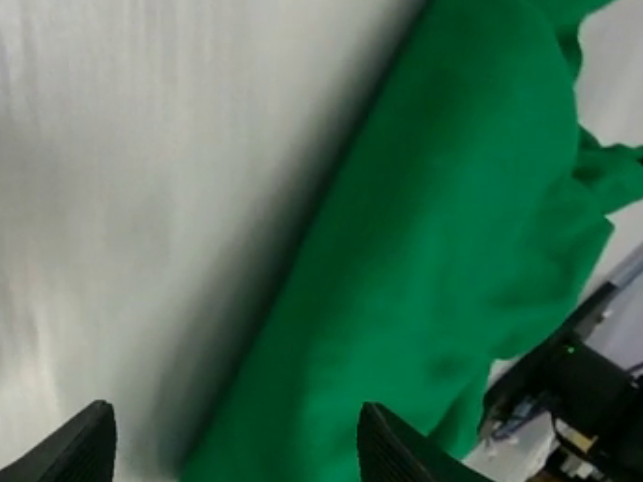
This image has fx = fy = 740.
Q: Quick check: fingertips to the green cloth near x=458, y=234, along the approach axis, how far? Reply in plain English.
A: The green cloth near x=458, y=234 lies ahead of the gripper tips, along the gripper axis, by 6.2 cm.
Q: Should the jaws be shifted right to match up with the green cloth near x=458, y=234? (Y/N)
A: Y
